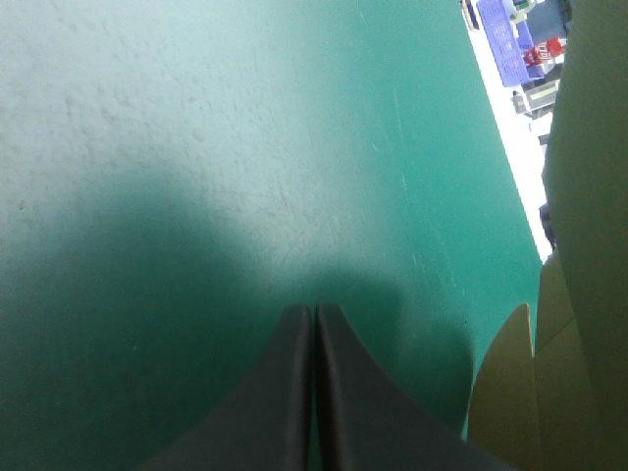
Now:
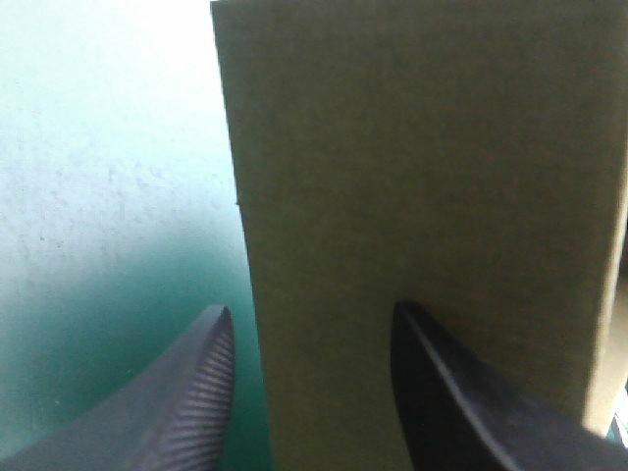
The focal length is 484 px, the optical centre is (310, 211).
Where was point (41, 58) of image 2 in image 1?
out of view
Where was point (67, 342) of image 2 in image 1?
[55, 326]
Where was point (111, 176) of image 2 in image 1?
[73, 110]
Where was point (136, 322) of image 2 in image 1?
[132, 289]
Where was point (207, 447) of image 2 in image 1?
on the gripper
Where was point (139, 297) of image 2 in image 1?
[131, 260]
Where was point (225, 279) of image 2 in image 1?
[222, 225]
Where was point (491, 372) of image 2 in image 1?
on the gripper
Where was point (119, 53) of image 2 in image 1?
out of view
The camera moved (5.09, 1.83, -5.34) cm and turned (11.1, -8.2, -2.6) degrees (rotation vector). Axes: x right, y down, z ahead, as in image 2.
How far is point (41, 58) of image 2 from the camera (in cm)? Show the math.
Same point in image 1: out of view, so can't triangulate
Depth by eye ≈ 33.5 cm
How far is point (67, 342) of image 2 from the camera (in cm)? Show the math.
Same point in image 1: (55, 326)
Lens distortion: small
With the camera's turn undone = (55, 326) rotated by (-11.1, 8.2, 2.6) degrees = (118, 410)
Shift in y = 410 - 342 = 68 px
Pixels from centre = 410 - 211 = 199 px
Depth = (focal length × move down - pixels from centre × move ahead) / shift = (484 × 1.83 - 199 × (-5.34)) / 68 = (885.72 - (-1062.66)) / 68 = 1948.38 / 68 = 28.7 cm
